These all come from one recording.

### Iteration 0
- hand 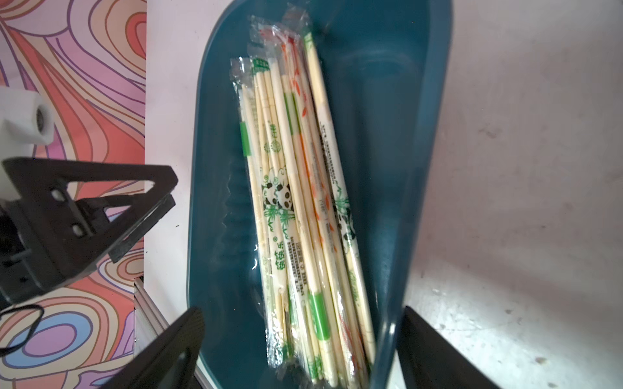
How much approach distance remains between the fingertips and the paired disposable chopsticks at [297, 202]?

Projected onto the approach axis, the distance from the fingertips to the paired disposable chopsticks at [297, 202] comes to 7 cm.


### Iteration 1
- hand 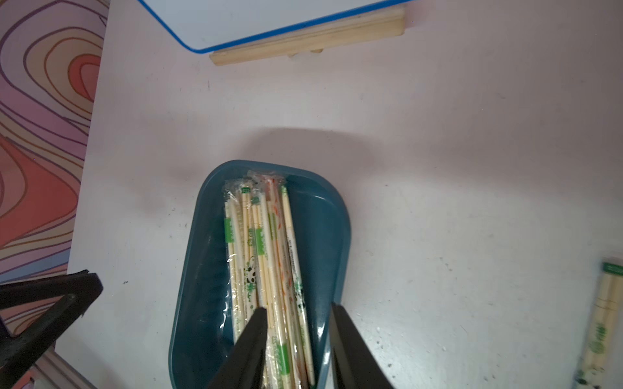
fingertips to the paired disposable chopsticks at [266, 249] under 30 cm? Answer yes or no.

yes


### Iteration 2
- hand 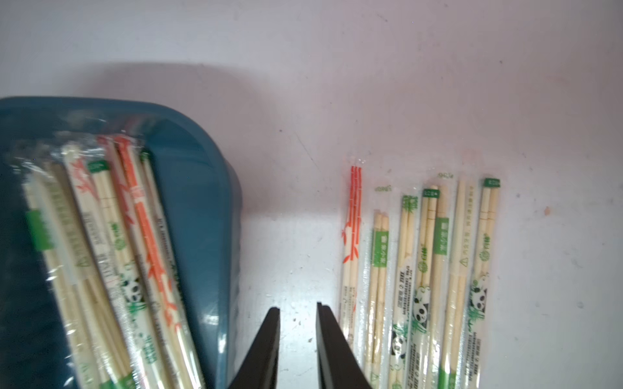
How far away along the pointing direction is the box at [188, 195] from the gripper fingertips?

Projected onto the approach axis, the distance from the fingertips to the box at [188, 195] comes to 9 cm.

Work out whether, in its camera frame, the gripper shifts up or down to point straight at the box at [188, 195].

Aiming the end effector at the box at [188, 195] requires, in the camera image, a move up.


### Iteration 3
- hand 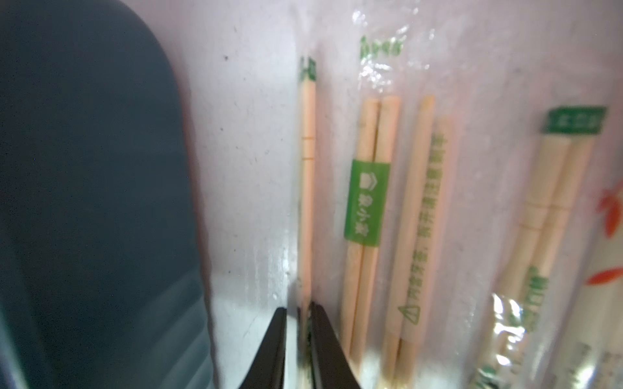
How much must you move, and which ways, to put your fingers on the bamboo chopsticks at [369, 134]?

Expressed in the hand's own frame, the displacement to the bamboo chopsticks at [369, 134] is 2 cm to the right, 7 cm up and 1 cm forward.


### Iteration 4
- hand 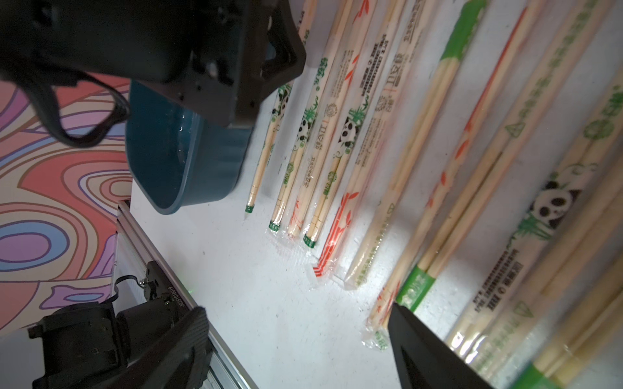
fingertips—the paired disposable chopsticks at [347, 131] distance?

Distance from the claw tips to the paired disposable chopsticks at [347, 131] is estimated at 12 cm.

